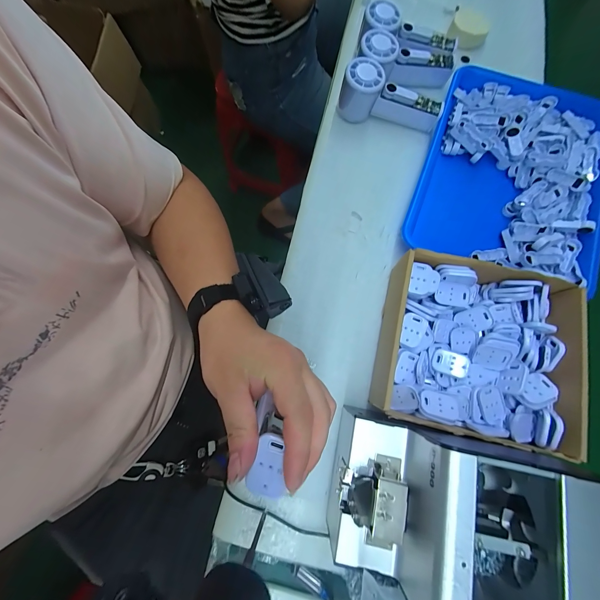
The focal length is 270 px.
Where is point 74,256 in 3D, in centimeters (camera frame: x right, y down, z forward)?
(-17.5, -3.4, 20.9)

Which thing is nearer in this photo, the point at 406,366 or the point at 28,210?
the point at 28,210

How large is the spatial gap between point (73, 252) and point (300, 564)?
38.5 cm

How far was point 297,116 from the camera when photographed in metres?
0.729

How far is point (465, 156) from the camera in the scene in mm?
415

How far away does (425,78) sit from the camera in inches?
17.13

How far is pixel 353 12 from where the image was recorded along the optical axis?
51.1 centimetres

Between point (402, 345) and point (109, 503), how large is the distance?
44.4 centimetres

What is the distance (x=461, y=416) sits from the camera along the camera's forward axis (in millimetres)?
304

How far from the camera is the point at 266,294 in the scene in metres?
0.258

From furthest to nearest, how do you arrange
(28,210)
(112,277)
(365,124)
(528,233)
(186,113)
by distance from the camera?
1. (186,113)
2. (365,124)
3. (528,233)
4. (112,277)
5. (28,210)

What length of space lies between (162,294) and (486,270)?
0.385 meters

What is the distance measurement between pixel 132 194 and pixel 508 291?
0.417 metres

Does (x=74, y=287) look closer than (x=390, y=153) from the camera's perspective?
Yes

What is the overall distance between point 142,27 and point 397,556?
177.8cm

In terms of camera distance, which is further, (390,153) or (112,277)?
(390,153)

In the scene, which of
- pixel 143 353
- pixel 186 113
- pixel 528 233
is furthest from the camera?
pixel 186 113

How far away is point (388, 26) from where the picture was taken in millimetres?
408

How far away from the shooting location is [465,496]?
0.192 metres

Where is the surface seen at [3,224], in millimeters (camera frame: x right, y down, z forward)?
(-183, -47, 167)

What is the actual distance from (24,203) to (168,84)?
4.731 ft

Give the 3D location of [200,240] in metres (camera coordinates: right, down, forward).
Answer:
(-0.113, -0.068, 0.309)

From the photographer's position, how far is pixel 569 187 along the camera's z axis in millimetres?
378
